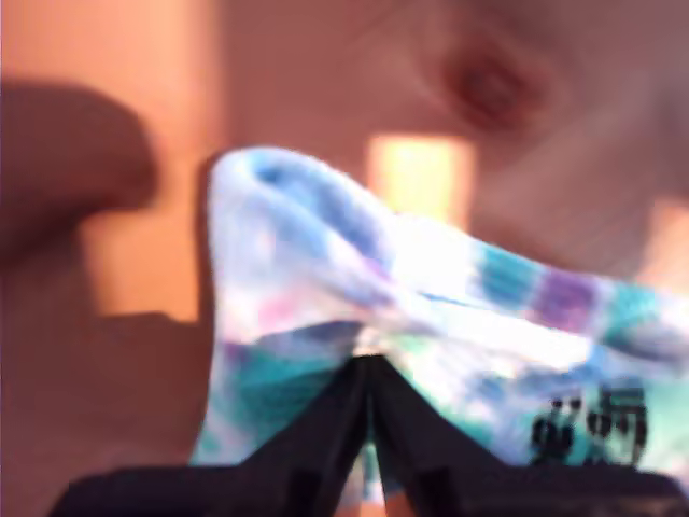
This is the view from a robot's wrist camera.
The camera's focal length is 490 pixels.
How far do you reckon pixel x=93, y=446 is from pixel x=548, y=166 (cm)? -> 14.0
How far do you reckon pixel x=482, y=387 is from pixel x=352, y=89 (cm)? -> 8.2
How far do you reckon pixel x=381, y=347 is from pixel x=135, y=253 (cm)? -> 6.2
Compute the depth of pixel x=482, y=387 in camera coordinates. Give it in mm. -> 128
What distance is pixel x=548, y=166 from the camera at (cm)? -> 13.4
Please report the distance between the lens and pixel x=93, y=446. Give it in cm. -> 12.4
